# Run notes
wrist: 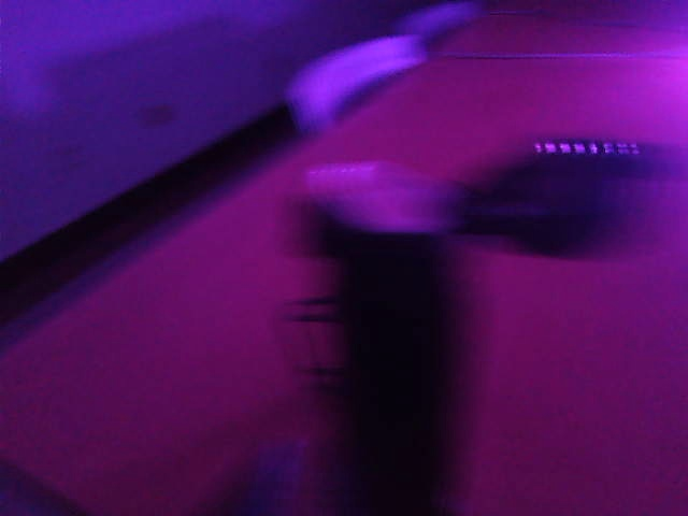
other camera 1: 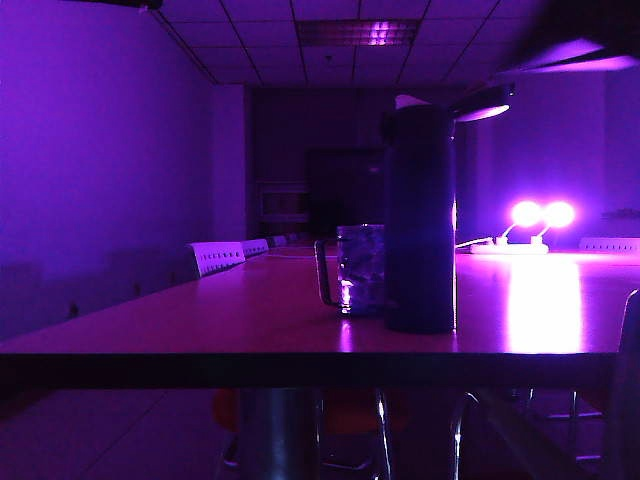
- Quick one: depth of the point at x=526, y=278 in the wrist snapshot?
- 19.1 in
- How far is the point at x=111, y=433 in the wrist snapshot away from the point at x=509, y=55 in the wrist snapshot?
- 48.8 in
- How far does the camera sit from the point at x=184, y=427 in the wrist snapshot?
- 14.2 in
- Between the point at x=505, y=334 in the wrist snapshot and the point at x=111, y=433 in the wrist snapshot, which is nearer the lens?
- the point at x=111, y=433 in the wrist snapshot
